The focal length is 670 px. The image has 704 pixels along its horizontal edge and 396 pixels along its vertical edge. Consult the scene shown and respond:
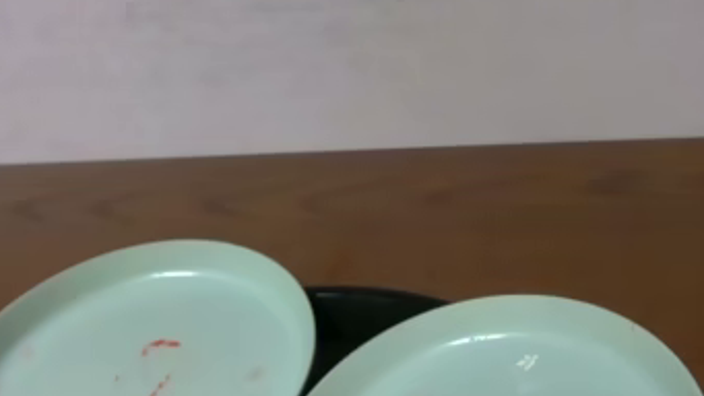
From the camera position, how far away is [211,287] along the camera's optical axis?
1.354 feet

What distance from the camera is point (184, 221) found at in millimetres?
576

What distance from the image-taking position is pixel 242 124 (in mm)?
664

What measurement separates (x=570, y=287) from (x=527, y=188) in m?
0.140

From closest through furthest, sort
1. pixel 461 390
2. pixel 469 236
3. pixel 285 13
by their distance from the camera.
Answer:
1. pixel 461 390
2. pixel 469 236
3. pixel 285 13

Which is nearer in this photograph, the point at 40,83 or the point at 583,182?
the point at 583,182

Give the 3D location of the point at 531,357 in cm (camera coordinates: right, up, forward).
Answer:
(8.6, -7.7, 30.9)

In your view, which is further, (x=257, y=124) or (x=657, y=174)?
(x=257, y=124)

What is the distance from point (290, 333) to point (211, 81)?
0.350 meters

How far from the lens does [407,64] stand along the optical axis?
1.949ft

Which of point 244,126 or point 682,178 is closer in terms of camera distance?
point 682,178

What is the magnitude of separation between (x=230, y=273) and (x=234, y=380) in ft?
0.252

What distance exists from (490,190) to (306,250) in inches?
6.10

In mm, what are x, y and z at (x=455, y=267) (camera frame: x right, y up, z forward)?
(71, -47, 446)

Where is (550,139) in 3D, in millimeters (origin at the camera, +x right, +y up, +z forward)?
(182, 54, 599)

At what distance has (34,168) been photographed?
747 mm

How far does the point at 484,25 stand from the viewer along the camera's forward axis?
56.5cm

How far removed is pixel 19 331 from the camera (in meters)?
0.390

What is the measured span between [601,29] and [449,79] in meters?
0.136

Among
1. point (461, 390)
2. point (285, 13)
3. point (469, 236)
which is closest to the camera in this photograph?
point (461, 390)

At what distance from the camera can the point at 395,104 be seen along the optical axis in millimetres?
613

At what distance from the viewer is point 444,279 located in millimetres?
434

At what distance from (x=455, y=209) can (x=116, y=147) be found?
376 mm
